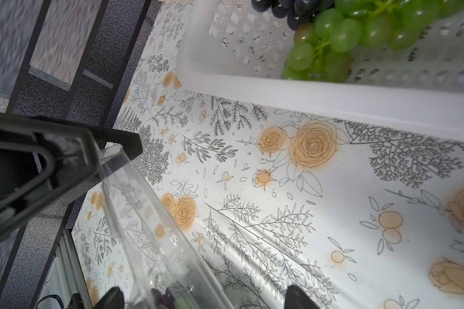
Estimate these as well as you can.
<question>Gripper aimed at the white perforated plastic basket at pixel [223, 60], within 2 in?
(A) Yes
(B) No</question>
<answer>B</answer>
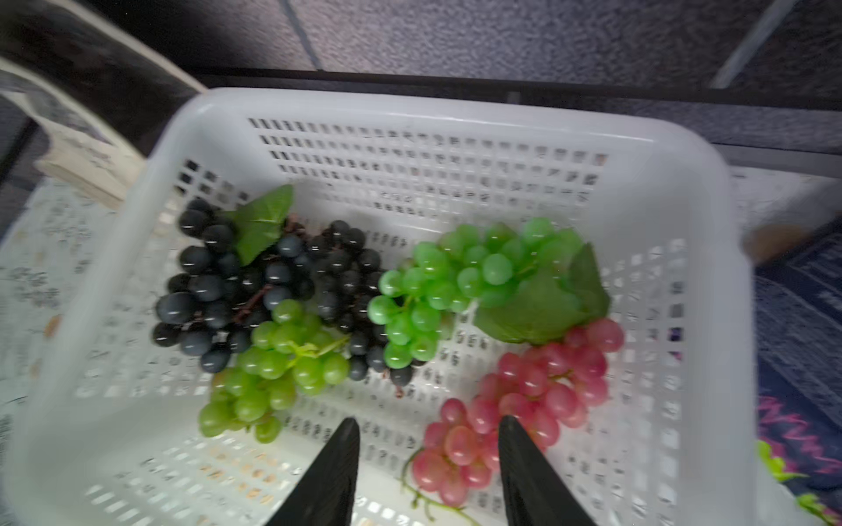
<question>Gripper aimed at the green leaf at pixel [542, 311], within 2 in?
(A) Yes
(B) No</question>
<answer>B</answer>
